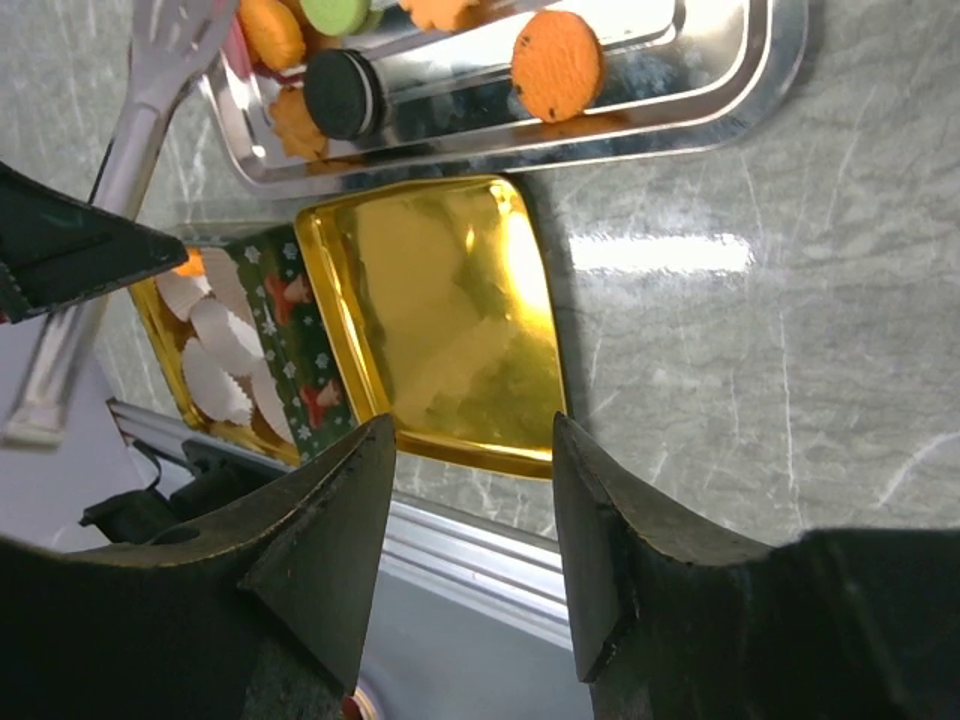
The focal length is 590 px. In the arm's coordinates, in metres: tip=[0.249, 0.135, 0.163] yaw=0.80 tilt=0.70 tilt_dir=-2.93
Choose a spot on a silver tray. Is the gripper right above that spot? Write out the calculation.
Silver tray: pixel (698, 68)
Where the gripper would land: (683, 258)
Offset right in the picture ≈ -0.005 m (measured parallel to the ground, though from here the point appears right of the landing spot)
Offset up in the picture ≈ 0.076 m
Picture right, in the arm's axes = (cos(yaw), sin(yaw)) = (cos(0.80), sin(0.80)) = (0.697, 0.717)
Picture up, in the arm's axes = (-sin(yaw), cos(yaw)) = (-0.717, 0.697)
Move = offset right · picture right + offset up · picture up = -0.005 · (0.697, 0.717) + 0.076 · (-0.717, 0.697) = (-0.058, 0.049) m
New position = tip + move = (0.249, 0.135) + (-0.058, 0.049) = (0.191, 0.184) m
Distance to move = √((-0.058)² + 0.049²) = 0.076 m
Lined up (within 0.02 m)? 0.076 ≥ 0.02, so no
